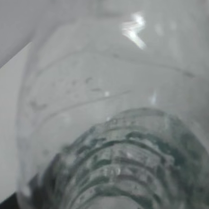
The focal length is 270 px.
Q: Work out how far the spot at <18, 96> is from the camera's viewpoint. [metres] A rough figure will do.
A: 0.37 m.
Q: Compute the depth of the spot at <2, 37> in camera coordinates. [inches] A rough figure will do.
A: 16 in.
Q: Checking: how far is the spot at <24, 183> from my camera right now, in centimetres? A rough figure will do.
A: 28 cm.
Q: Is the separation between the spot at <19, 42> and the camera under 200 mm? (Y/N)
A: N.
